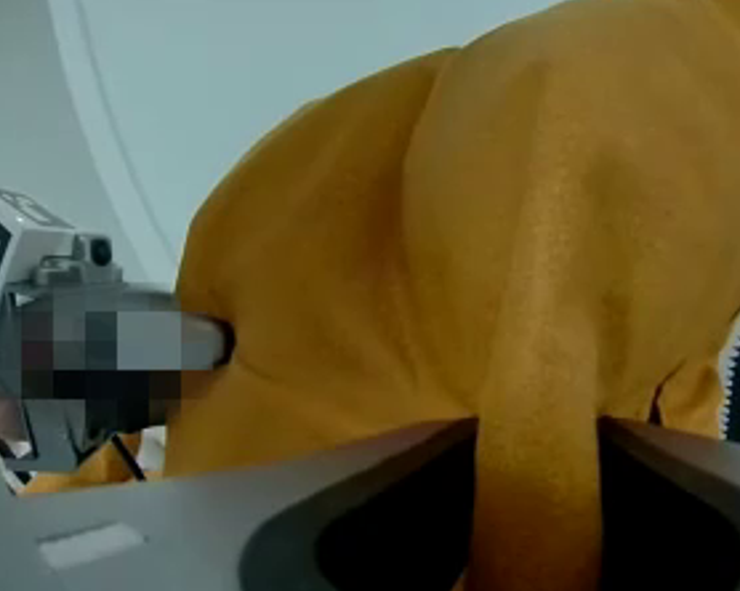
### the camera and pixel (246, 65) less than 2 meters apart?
Yes

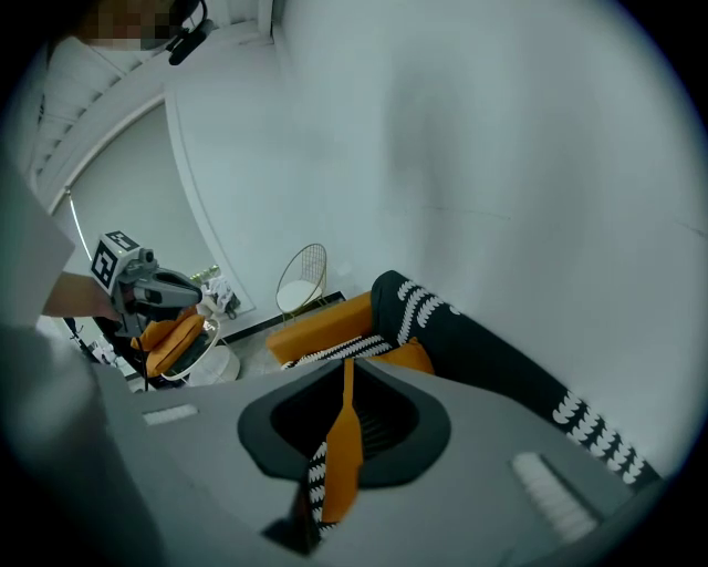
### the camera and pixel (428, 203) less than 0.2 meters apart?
No

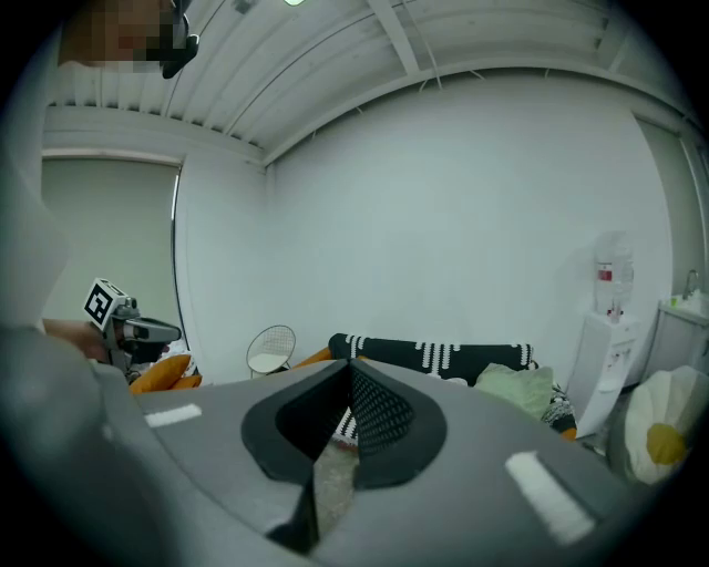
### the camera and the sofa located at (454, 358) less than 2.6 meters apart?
Yes

